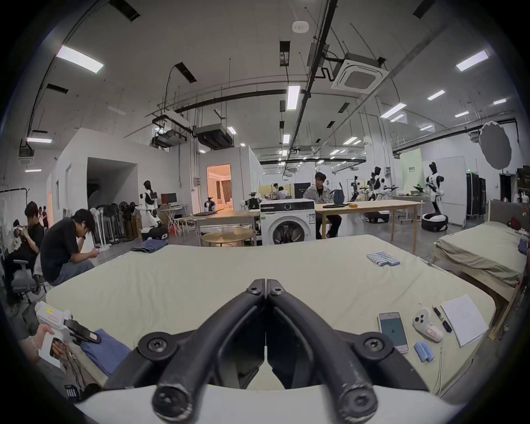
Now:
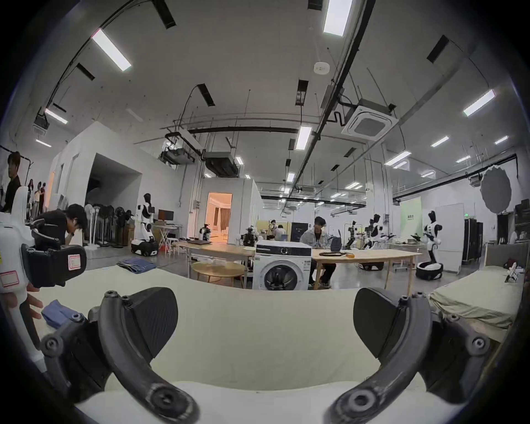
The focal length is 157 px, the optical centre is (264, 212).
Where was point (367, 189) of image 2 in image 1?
[365, 143]
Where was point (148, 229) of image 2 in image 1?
[154, 215]
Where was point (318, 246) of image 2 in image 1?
[322, 201]
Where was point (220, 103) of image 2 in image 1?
[201, 77]
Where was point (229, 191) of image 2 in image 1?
[227, 162]
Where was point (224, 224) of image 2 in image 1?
[228, 196]
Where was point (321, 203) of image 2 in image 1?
[321, 161]
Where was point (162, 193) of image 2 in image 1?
[160, 178]
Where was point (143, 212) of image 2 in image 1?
[147, 200]
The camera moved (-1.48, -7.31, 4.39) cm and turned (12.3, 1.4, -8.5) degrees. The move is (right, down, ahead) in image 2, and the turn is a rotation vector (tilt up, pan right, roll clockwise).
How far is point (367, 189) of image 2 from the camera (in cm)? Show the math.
Same point in image 1: (365, 143)
Lens distortion: too large to triangulate
Estimated depth ≈ 615.0 cm
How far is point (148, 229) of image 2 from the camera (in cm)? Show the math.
Same point in image 1: (154, 215)
Lens distortion: too large to triangulate
Estimated depth ≈ 323.6 cm
